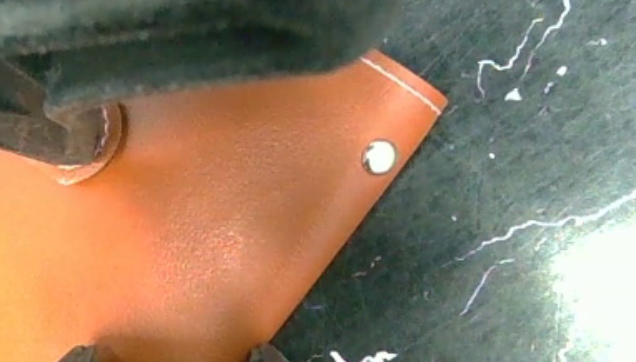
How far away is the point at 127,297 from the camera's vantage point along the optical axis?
14.6 cm

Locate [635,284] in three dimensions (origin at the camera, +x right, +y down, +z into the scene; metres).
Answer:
(0.055, 0.019, 0.139)

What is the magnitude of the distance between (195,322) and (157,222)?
22mm

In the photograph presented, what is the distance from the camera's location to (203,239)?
14.5cm

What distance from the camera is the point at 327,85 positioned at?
14.4 centimetres

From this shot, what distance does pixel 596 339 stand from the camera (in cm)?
13.9

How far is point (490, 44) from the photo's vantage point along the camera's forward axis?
15.0cm

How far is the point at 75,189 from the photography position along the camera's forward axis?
15.1cm

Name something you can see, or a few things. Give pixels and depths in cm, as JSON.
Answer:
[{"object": "card holder", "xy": [172, 236], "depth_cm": 14.6}]

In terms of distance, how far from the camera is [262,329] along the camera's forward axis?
143 mm

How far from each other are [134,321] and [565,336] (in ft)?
0.271

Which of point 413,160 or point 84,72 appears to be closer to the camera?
point 84,72

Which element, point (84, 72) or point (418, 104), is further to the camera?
point (418, 104)

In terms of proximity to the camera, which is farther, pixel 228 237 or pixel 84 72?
pixel 228 237

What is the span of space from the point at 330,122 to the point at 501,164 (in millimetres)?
33

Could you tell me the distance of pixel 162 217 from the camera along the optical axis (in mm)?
146

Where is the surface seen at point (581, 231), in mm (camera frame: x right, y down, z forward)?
(47, 10, 142)
